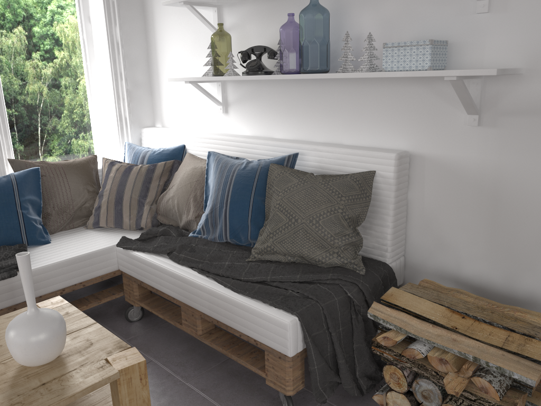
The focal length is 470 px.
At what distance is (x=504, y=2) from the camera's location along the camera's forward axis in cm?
167

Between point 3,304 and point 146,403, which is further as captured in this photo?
point 3,304

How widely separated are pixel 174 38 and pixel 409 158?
1798mm

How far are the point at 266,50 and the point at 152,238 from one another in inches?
43.6

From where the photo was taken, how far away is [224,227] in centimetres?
222

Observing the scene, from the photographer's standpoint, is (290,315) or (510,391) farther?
(290,315)

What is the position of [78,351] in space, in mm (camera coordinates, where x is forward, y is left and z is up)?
(1379, 564, -438)

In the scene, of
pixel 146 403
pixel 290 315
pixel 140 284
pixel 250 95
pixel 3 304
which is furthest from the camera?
pixel 250 95

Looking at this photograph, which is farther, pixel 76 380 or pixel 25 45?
pixel 25 45

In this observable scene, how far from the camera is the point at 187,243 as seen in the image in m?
2.29

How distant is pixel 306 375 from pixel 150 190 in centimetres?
133

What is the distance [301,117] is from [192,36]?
98 cm

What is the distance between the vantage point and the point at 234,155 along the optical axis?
8.72 ft

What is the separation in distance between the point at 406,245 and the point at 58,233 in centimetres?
186

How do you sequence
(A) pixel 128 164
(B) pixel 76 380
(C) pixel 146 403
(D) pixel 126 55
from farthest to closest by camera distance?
(D) pixel 126 55
(A) pixel 128 164
(C) pixel 146 403
(B) pixel 76 380

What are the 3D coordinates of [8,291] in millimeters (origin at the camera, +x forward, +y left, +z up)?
(2067, 1155, -390)

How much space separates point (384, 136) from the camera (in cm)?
212

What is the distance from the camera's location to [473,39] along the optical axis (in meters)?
1.77

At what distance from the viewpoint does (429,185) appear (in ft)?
6.62

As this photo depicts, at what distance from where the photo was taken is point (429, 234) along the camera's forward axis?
207 cm

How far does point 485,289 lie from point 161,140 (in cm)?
217

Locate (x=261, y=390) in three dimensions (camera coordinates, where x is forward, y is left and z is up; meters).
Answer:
(1.93, 0.04, -0.77)

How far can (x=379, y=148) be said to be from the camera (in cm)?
209
